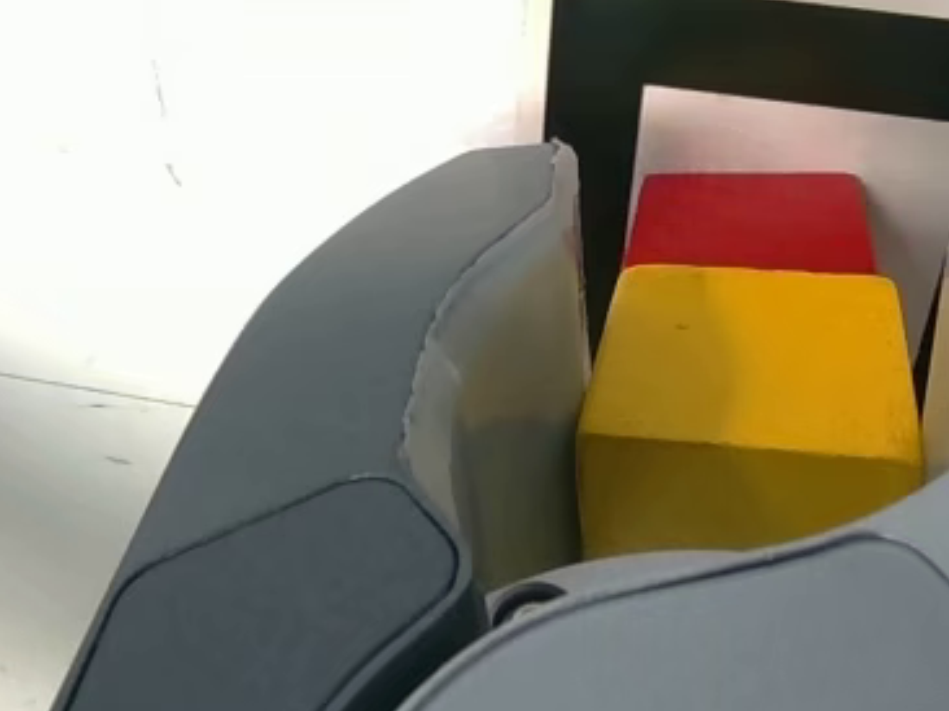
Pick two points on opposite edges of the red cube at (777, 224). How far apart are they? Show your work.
Real span ≈ 3.9 cm
Edges: (633, 224), (867, 224)
Apparent span = 867 - 633 = 234 px
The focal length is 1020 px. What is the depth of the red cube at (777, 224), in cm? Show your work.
Distance from the camera = focal length · real span / apparent span = 1020 · 3.9 / 234 = 17.0 cm
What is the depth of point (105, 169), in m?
0.210
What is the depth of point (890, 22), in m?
0.173
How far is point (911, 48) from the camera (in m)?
0.174
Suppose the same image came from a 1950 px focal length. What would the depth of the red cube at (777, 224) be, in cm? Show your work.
Distance from the camera = focal length · real span / apparent span = 1950 · 3.9 / 234 = 32.5 cm
